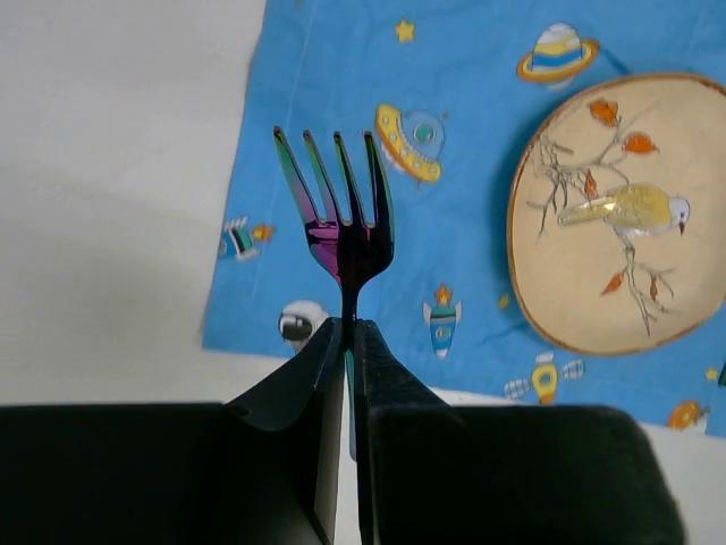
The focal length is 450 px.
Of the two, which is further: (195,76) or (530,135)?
(530,135)

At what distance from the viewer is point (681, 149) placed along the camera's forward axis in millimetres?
309

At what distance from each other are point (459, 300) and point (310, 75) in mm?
178

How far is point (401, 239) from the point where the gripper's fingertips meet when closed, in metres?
0.16

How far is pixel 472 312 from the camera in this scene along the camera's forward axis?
0.32 meters

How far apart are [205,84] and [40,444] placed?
276mm

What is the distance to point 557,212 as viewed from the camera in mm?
309

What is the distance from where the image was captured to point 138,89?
26.1 cm

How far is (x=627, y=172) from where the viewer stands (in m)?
0.31

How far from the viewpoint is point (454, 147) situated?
286 millimetres

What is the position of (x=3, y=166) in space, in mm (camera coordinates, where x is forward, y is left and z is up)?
(262, 216, 67)

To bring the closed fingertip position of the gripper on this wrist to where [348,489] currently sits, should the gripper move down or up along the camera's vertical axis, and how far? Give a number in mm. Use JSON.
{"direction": "down", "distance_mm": 152}

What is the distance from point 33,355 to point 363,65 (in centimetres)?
28.6

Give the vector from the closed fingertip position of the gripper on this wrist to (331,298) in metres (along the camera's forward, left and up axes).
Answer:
(0.159, 0.018, 0.003)

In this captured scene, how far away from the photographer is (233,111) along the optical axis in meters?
0.27

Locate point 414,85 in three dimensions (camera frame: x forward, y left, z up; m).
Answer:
(0.275, -0.030, 0.120)

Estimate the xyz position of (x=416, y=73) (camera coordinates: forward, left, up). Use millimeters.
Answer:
(273, -31, 127)

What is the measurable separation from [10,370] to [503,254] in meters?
0.34

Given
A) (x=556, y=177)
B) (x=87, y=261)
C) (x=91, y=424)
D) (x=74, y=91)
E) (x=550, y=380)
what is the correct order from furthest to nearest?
(x=550, y=380) > (x=556, y=177) > (x=87, y=261) > (x=74, y=91) > (x=91, y=424)

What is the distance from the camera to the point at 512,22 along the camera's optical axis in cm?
27.3

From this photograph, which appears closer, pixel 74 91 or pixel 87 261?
pixel 74 91

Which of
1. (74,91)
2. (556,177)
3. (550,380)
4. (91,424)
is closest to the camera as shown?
(91,424)

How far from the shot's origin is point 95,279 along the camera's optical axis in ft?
0.94

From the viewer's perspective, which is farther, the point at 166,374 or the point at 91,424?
the point at 166,374

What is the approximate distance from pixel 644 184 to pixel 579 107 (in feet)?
0.27

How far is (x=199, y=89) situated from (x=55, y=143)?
9.2cm

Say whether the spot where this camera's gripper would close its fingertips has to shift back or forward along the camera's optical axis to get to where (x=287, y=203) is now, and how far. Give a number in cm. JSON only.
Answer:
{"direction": "forward", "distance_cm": 13.9}
